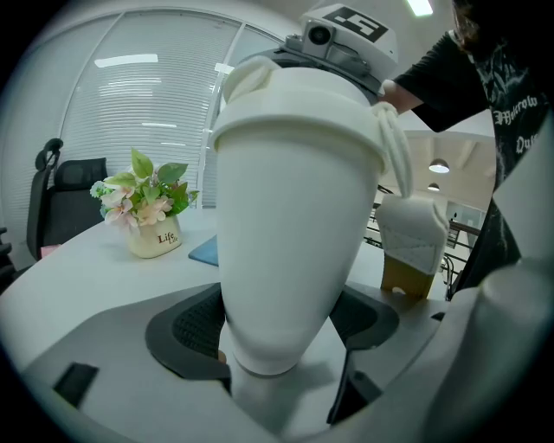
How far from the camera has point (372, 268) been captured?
0.961ft

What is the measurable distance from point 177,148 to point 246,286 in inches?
35.99

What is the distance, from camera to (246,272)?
0.232 feet

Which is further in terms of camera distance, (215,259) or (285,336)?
(215,259)

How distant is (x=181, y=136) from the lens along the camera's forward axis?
0.593 m

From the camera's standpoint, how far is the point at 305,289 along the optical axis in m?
0.069

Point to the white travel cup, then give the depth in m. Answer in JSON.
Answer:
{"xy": [294, 242], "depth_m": 0.059}

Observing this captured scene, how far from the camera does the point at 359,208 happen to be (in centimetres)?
6.1

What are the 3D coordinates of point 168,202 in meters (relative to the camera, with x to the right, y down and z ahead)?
(-0.231, -0.039, 0.225)

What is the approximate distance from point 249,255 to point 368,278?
30.8cm

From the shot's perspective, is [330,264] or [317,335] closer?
[330,264]

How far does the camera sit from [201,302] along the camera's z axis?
80 mm

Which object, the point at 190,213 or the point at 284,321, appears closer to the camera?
the point at 284,321

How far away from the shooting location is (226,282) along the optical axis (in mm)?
85

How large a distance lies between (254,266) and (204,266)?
0.218m

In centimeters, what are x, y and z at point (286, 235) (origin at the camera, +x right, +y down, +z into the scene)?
(0.3, 0.7, 5.8)

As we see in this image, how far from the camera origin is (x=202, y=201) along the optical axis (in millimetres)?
759

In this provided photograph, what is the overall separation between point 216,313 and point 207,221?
1.630 ft
